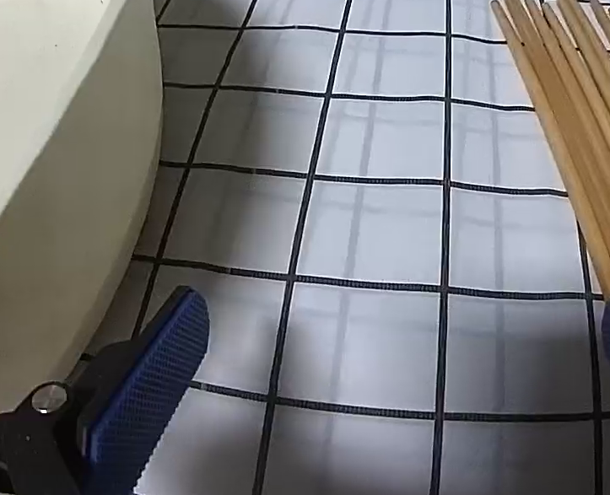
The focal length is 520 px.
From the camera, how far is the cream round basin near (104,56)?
It's 10.8 centimeters away.
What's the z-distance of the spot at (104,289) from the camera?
Maybe 14.6 centimeters.
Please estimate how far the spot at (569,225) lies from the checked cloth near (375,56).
10.6 centimeters or so.
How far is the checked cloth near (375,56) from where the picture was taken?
Somewhere near 20.3 centimeters.
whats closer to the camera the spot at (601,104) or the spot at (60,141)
Closer: the spot at (60,141)
